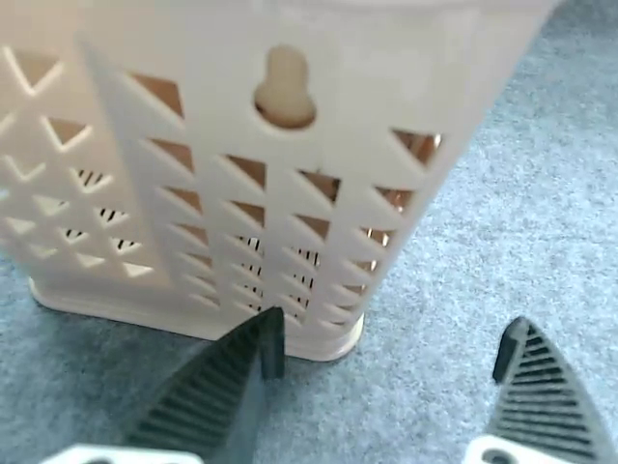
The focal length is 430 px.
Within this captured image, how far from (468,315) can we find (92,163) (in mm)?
169

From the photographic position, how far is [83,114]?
8.6cm

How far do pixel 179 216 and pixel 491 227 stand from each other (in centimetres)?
17.7

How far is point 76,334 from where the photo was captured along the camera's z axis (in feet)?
0.57

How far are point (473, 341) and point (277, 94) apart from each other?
0.531ft

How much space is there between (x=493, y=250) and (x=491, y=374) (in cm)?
6.5

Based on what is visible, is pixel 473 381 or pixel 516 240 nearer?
pixel 473 381

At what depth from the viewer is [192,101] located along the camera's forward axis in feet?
0.26

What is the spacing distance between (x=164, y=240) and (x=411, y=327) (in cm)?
11.9

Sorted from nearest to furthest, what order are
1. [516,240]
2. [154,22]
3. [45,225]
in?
1. [154,22]
2. [45,225]
3. [516,240]

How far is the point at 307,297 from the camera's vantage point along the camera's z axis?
0.463ft

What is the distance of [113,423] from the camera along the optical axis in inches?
6.27

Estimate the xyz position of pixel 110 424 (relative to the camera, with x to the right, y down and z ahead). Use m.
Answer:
(-0.076, 0.070, 0.159)

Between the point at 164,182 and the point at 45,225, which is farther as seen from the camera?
the point at 45,225

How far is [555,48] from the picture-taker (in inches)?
13.41

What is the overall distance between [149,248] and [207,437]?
0.214ft

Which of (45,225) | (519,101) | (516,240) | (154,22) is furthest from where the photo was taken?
(519,101)

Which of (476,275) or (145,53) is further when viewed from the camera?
(476,275)

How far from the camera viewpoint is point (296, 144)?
8.3 centimetres

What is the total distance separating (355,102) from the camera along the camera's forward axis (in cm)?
7.3

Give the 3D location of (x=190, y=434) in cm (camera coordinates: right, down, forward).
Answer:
(-2.4, 3.7, 8.0)

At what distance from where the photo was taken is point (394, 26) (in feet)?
0.20

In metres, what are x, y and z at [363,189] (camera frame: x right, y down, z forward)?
(0.009, -0.009, 0.092)
